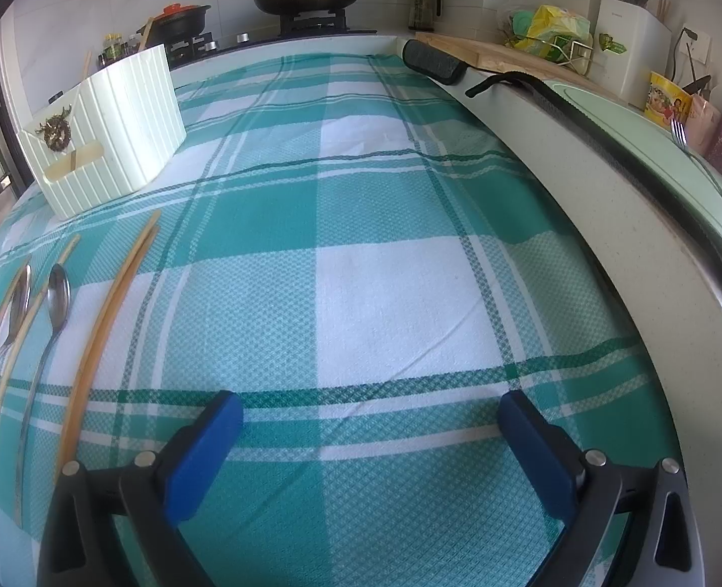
Depth estimate for point <250, 289>, please. Answer in meters. 0.143
How far does point <195, 370> lie from the point of view of this shot (meters)? 0.116
I'd like the distance from the camera to point <441, 215>. Answer in meters. 0.172
How far is point <139, 374> from point <195, 370> (meters)? 0.033
